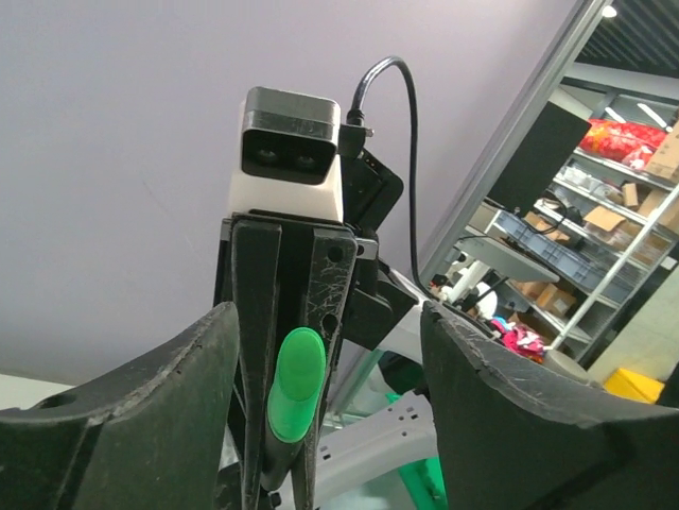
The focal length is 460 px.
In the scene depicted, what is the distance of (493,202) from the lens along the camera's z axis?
2.742ft

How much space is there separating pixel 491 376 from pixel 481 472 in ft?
0.06

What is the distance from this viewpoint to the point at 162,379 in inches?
3.32

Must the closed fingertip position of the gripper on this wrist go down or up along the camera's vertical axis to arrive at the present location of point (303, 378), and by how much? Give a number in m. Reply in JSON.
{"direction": "down", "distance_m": 0.021}

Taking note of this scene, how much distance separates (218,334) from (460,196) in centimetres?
69.2

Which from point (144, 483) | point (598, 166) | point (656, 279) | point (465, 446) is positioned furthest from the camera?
point (598, 166)

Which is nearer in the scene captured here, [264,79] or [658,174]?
[264,79]

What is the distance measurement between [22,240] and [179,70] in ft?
0.99

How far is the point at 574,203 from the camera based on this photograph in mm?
3695

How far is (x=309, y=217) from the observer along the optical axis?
232mm

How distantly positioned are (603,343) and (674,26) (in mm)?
2314

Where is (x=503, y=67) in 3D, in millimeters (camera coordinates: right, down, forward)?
(246, -281, 684)

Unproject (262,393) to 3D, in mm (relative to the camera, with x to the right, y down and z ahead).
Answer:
(-33, 60, 197)

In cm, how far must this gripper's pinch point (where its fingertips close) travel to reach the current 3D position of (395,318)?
20.5

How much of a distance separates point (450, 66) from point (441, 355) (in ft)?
2.08

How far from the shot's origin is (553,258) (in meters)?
3.40

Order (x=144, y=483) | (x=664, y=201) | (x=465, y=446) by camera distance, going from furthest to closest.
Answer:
(x=664, y=201), (x=465, y=446), (x=144, y=483)

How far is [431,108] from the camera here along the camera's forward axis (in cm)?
68.0

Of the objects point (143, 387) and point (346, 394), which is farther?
point (346, 394)

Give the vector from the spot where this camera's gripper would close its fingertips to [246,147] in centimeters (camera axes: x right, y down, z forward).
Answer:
(-3.8, -6.6, 5.1)

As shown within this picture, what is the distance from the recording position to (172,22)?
20.83 inches

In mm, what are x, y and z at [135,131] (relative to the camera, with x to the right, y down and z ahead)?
(-258, -156, 570)

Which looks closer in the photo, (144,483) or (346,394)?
(144,483)

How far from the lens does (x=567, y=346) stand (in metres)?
3.52

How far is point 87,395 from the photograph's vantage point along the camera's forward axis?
2.94 inches

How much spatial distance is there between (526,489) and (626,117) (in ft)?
15.01

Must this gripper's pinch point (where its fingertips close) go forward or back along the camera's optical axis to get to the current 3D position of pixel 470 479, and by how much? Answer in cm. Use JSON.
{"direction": "back", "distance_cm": 5.7}
